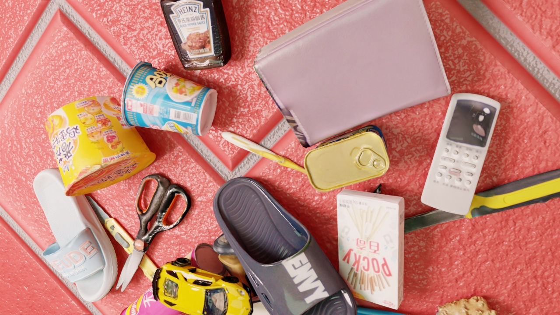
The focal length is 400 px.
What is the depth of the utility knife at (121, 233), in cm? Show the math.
Edges: (87, 196), (154, 275)
Real span across the view ≈ 18.1 cm
Span in pixels = sqrt((154 - 87)^2 + (275 - 196)^2) = 104 px
Depth = focal length * real span / span in pixels = 400 * 18.1 / 104 = 69.6 cm
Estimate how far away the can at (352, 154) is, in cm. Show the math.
Edges: (306, 173), (386, 146)
Real span across the view ≈ 11.1 cm
Span in pixels = sqrt((386 - 306)^2 + (173 - 146)^2) = 84 px
Depth = focal length * real span / span in pixels = 400 * 11.1 / 84 = 52.9 cm
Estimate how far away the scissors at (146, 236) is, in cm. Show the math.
Edges: (161, 175), (122, 290)
Real span across the view ≈ 20.4 cm
Span in pixels = sqrt((161 - 122)^2 + (290 - 175)^2) = 121 px
Depth = focal length * real span / span in pixels = 400 * 20.4 / 121 = 67.4 cm
